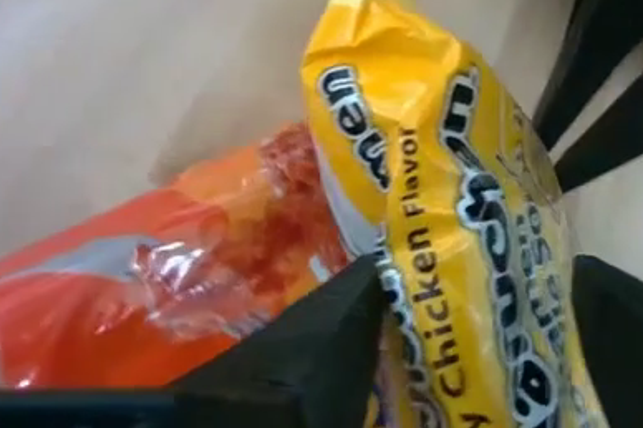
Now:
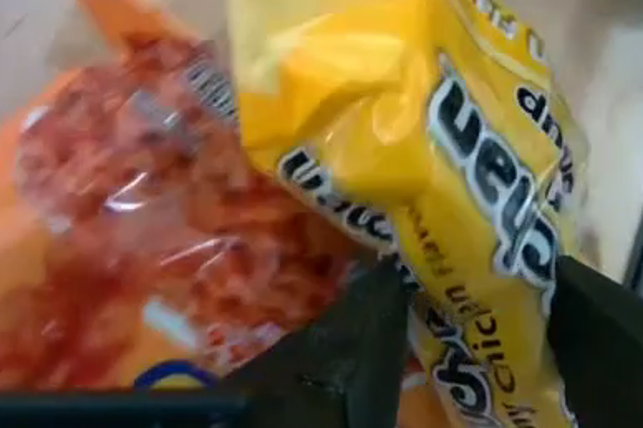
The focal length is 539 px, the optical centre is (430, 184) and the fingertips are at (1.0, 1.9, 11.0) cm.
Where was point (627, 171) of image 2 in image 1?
[639, 209]
